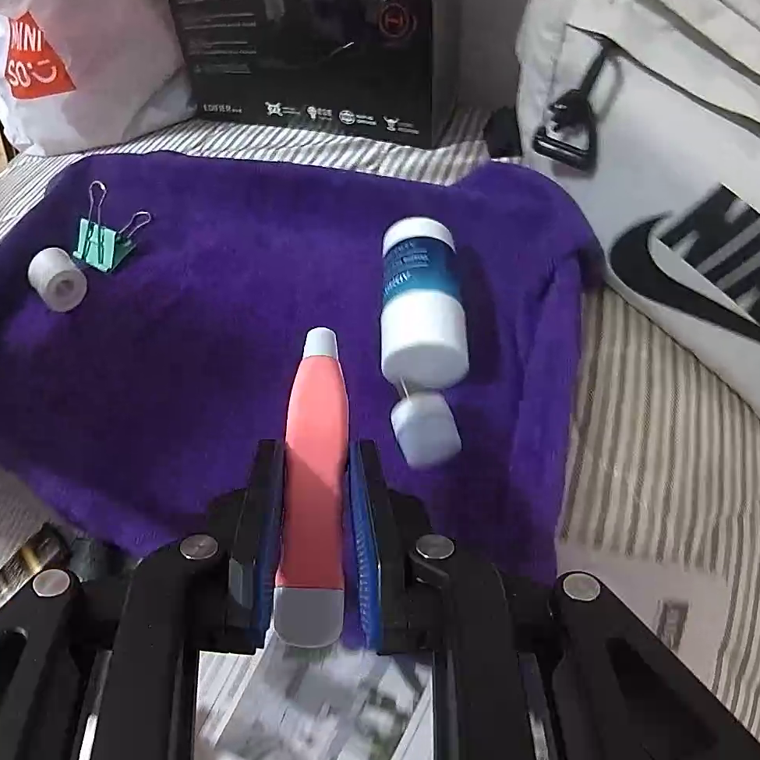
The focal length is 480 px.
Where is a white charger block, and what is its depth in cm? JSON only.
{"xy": [425, 429], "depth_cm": 17.3}
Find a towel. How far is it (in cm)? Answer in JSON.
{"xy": [132, 408], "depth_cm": 21.6}
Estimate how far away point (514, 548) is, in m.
0.136
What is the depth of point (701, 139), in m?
0.141
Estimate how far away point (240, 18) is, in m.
0.297
